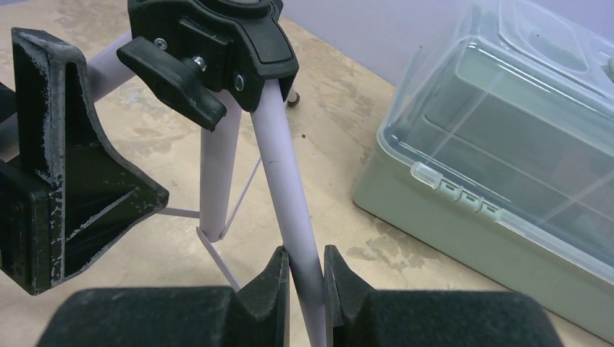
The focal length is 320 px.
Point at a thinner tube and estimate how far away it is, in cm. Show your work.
Location: (271, 129)
Endpoints: (277, 217), (307, 210)
Apparent size = sqrt((307 - 277)**2 + (217 - 210)**2) = 31 px
Actual size ~ 1.2 cm
Depth = focal length * actual size / apparent size = 320 * 1.2 / 31 = 12.4 cm
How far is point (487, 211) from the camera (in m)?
0.26
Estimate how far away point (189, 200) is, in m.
0.31
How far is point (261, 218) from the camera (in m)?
0.33
